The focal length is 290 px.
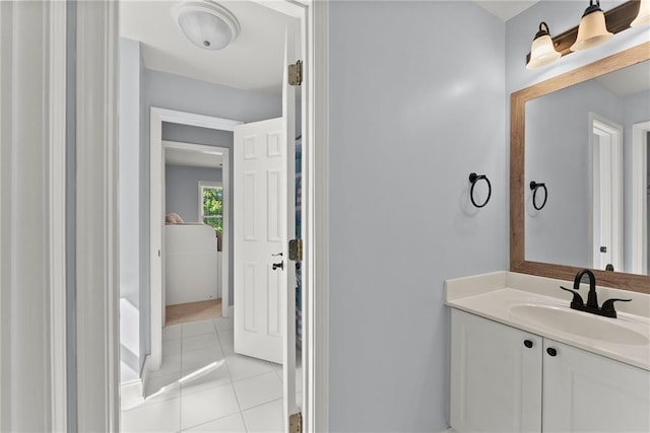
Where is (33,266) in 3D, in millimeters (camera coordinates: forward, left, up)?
(671, 685, -117)

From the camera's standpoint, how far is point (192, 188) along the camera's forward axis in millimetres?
5988

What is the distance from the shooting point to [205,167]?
6.08m

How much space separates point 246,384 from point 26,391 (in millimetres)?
1706

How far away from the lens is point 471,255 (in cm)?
164

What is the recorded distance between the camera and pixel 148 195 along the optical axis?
237 centimetres

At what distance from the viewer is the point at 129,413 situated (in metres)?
1.85

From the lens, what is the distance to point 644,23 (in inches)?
47.6

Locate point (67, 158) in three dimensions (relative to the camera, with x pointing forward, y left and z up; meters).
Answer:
(0.76, 0.68, 0.15)

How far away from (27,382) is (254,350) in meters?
2.02

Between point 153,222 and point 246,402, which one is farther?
point 153,222

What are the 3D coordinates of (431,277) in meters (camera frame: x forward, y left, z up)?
(1.48, -0.55, -0.32)

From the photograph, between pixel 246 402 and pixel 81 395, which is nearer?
pixel 81 395

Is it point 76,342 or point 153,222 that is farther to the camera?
point 153,222

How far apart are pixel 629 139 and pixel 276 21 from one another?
203cm

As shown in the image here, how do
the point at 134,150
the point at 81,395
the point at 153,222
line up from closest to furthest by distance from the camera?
the point at 81,395
the point at 134,150
the point at 153,222

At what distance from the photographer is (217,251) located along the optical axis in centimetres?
452

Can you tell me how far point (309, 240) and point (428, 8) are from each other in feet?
4.35

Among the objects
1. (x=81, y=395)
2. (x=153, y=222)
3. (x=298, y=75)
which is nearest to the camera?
(x=81, y=395)

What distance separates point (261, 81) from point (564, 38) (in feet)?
7.35

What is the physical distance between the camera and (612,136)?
1394 mm

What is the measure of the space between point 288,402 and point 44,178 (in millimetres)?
1198

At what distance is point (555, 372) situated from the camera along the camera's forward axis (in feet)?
3.67
